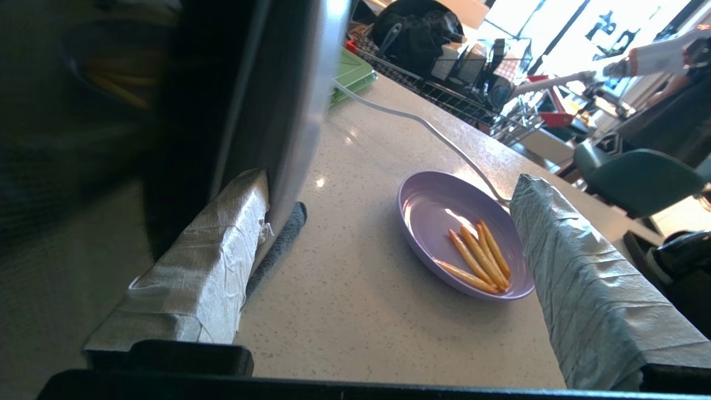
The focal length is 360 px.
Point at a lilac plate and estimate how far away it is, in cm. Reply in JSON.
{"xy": [442, 204], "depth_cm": 48.6}
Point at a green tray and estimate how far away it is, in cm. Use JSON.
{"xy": [356, 76], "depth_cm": 61.4}
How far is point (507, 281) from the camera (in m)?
0.413
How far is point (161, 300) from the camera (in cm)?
7.3
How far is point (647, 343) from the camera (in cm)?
6.9
